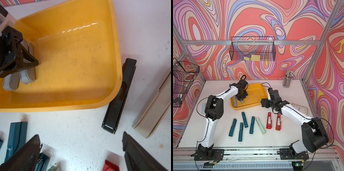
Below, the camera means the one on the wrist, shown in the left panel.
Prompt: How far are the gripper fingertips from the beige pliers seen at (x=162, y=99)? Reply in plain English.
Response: 15.5 cm.

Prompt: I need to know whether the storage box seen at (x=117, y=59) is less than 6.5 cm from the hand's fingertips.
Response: no

